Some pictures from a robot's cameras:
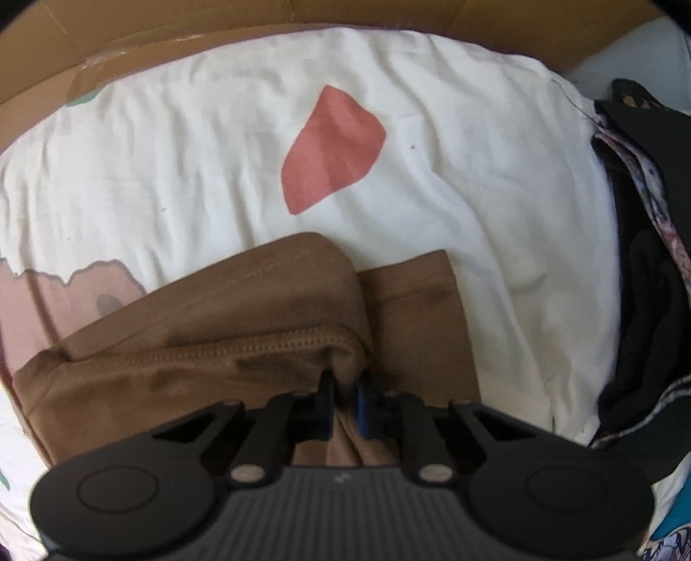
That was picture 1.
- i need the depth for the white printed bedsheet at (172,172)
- Roughly 16.3 centimeters.
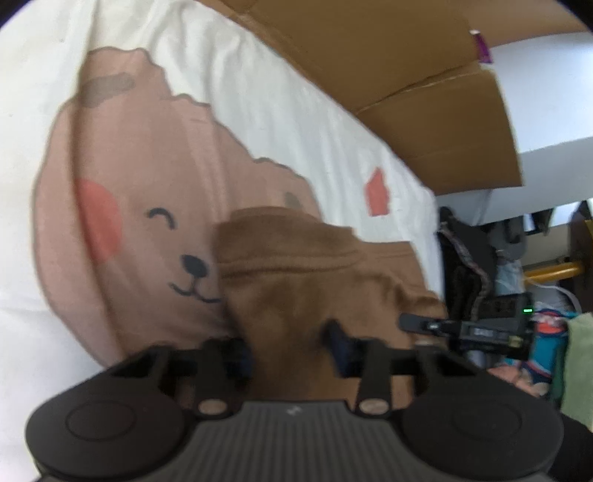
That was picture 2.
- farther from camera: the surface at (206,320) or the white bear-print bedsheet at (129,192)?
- The surface at (206,320) is the farther one.
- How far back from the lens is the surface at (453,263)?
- About 38.9 centimeters from the camera.
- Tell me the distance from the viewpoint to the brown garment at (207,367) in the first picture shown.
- Roughly 14.1 centimeters from the viewpoint.
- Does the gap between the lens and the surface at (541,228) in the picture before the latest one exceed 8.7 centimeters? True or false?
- True.
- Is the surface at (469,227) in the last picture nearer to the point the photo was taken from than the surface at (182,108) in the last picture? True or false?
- False.
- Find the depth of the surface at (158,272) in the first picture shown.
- It's 16.6 centimeters away.
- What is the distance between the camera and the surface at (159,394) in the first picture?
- Depth: 14.2 centimeters.
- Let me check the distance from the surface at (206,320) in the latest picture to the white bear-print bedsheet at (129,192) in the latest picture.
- Somewhere around 6.9 centimeters.
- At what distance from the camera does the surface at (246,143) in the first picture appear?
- 16.5 centimeters.
